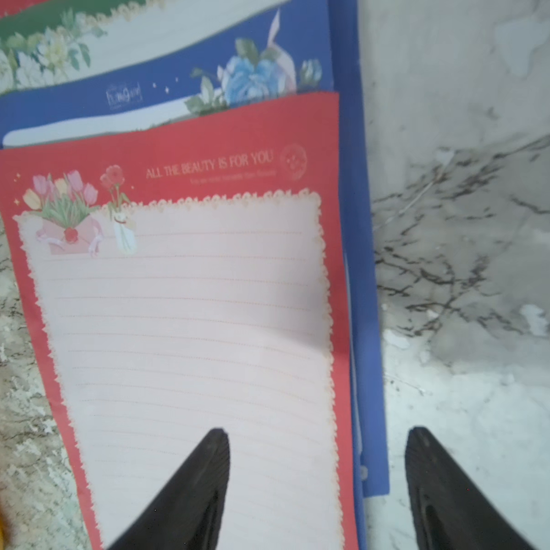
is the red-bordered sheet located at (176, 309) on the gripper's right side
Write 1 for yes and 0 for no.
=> 0
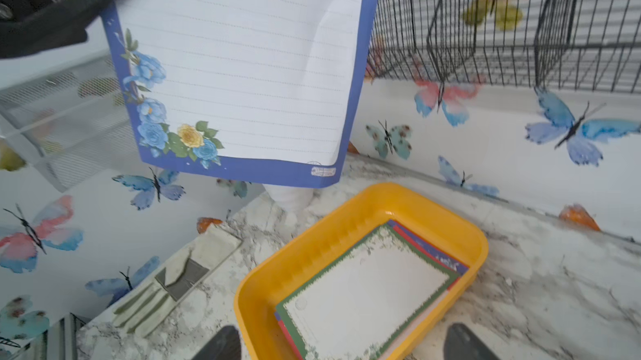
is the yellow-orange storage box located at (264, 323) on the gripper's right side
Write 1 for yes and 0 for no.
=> 0
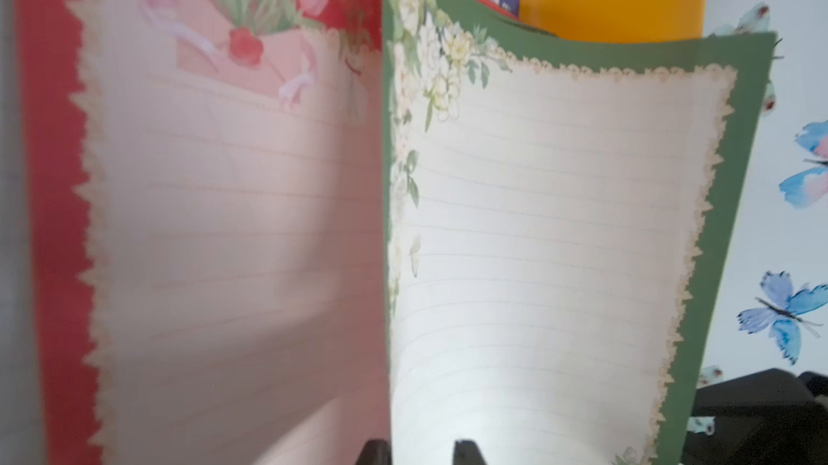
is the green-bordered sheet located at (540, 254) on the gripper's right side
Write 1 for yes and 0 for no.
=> 1
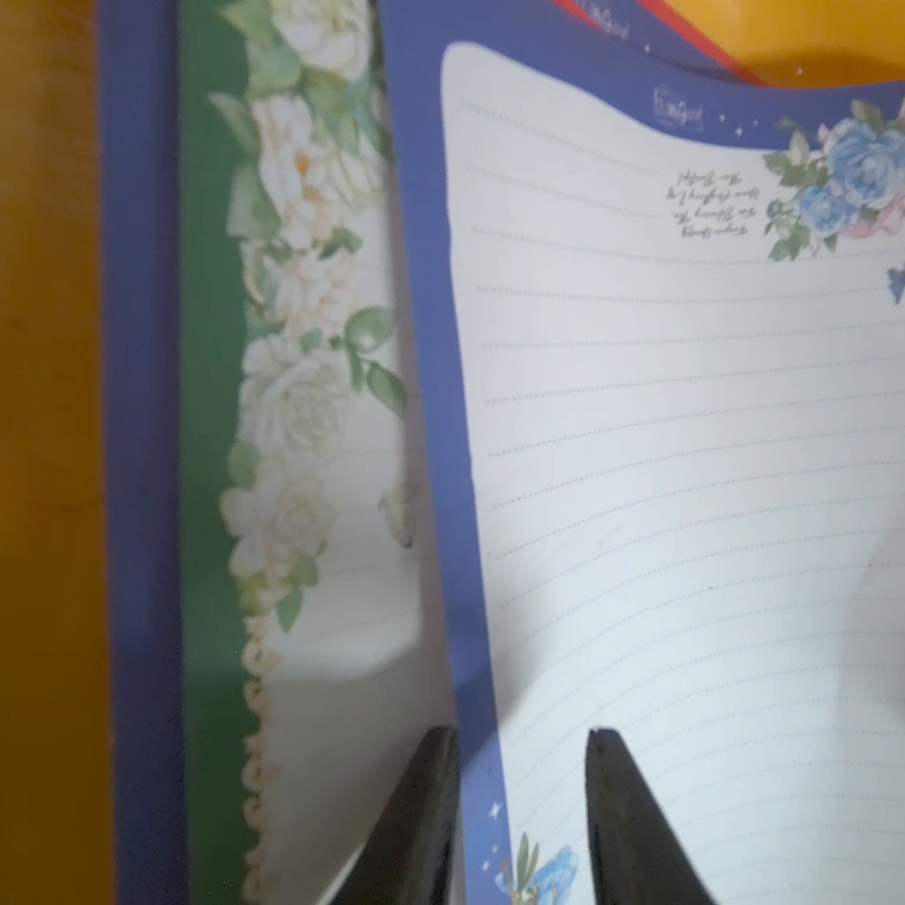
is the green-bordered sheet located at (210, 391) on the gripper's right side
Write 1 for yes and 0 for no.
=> 0
